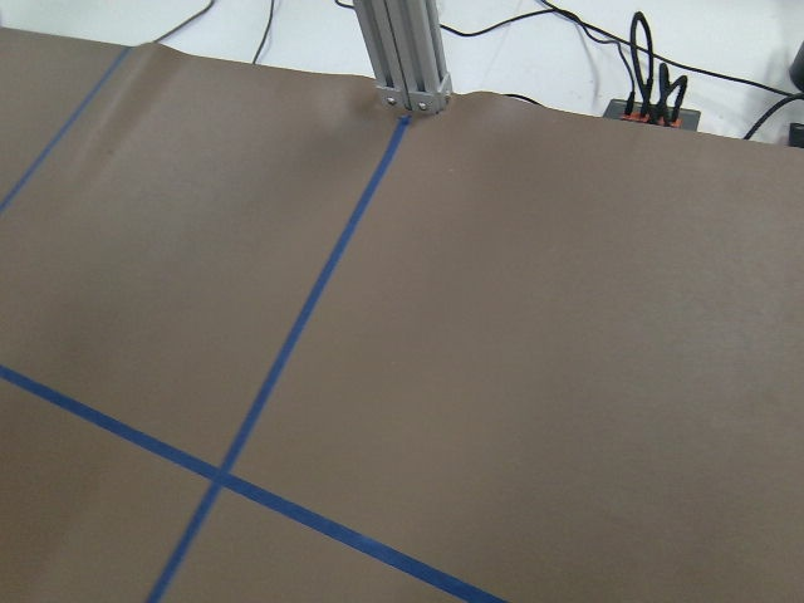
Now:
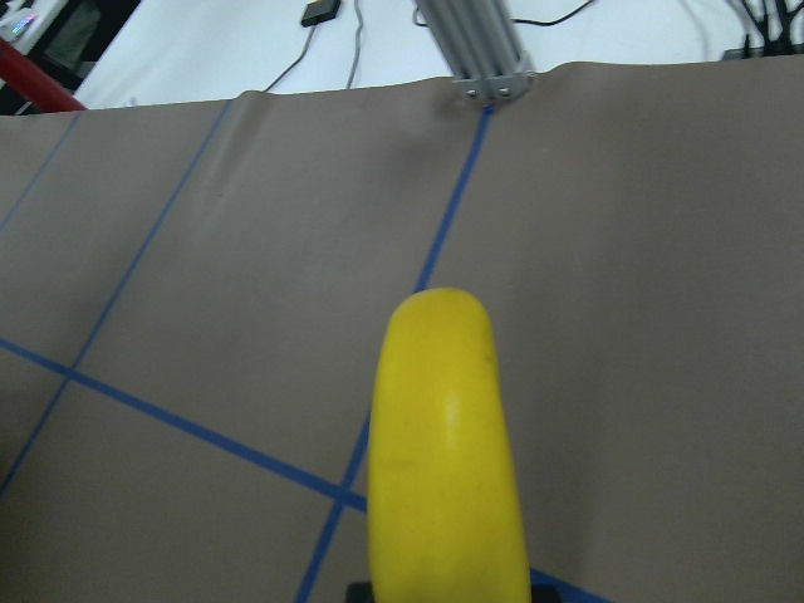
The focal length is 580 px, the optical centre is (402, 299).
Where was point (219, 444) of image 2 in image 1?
[100, 420]
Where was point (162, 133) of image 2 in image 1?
[43, 67]
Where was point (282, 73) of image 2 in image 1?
[183, 22]
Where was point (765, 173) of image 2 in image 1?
[633, 228]
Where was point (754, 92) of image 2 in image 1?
[633, 153]
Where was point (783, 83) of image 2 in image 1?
[656, 151]
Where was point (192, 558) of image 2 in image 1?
[66, 535]
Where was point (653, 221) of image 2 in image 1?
[539, 255]
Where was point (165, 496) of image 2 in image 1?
[35, 470]
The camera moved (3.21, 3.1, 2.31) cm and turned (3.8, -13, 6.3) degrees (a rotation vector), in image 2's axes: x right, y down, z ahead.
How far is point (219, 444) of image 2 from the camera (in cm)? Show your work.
Same point in image 1: (100, 420)
Lens distortion: small
With the camera's turn undone = (100, 420) rotated by (-3.8, 13, -6.3) degrees = (264, 473)
Disparity in x = 264 - 219 = 45 px
Pixels from centre = 264 - 402 = -138 px
Depth = (focal length × move right - pixels from centre × move ahead) / disparity = (580 × 3.21 - (-138) × 2.31) / 45 = (1861.8 - (-318.78)) / 45 = 2180.58 / 45 = 48.5 cm
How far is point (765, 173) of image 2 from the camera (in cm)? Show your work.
Same point in image 1: (633, 228)
Lens distortion: small
With the camera's turn undone = (633, 228) rotated by (-3.8, 13, -6.3) degrees = (792, 225)
Disparity in y = 225 - 173 = 52 px
Pixels from centre = 225 - 299 = -74 px
Depth = (focal length × move down - pixels from centre × move ahead) / disparity = (580 × 3.1 - (-74) × 2.31) / 52 = (1798 - (-170.94)) / 52 = 1968.94 / 52 = 37.9 cm
